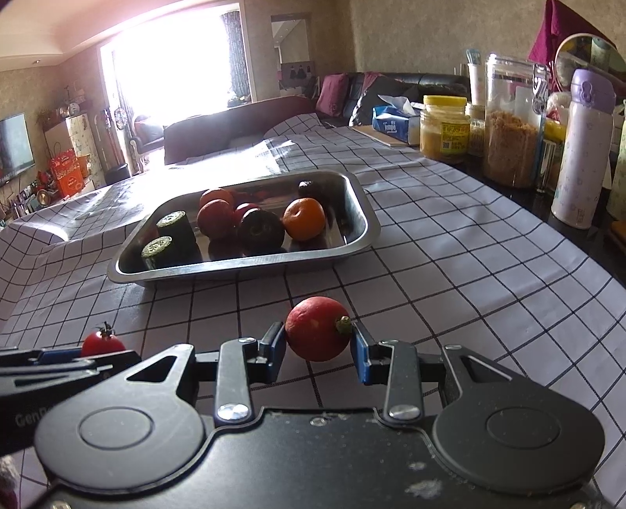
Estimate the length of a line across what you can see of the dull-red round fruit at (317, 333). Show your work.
Physical size ≈ 3.1 cm
Edges: (314, 296), (320, 361)
Size in pixels = √((320 − 314)² + (361 − 296)²) = 65 px
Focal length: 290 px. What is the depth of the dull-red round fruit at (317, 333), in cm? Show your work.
Depth = focal length × physical size / size in pixels = 290 × 3.1 / 65 = 13.8 cm
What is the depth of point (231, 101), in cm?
369.6
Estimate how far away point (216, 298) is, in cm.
22.6
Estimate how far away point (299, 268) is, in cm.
23.7
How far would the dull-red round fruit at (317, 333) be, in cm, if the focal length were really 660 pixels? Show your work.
Depth = focal length × physical size / size in pixels = 660 × 3.1 / 65 = 31.5 cm
